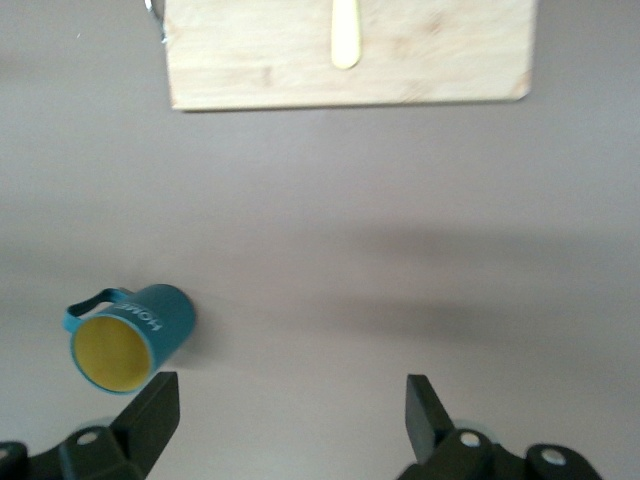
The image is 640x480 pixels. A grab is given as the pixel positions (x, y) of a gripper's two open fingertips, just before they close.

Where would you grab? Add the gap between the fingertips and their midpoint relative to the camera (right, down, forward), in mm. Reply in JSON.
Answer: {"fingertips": [[103, 302], [161, 370]], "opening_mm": 90, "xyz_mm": [-191, 96, 387]}

